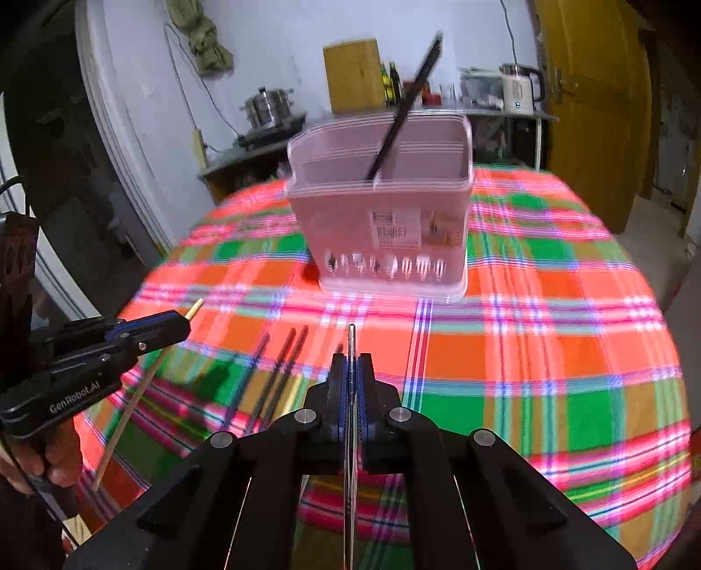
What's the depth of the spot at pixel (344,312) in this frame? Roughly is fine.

Maybe 24 cm.

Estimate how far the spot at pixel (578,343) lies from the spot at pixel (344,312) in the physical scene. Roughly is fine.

21 cm

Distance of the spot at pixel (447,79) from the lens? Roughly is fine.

It's roughly 106 cm from the lens.

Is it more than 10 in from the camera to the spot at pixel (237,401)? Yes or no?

No

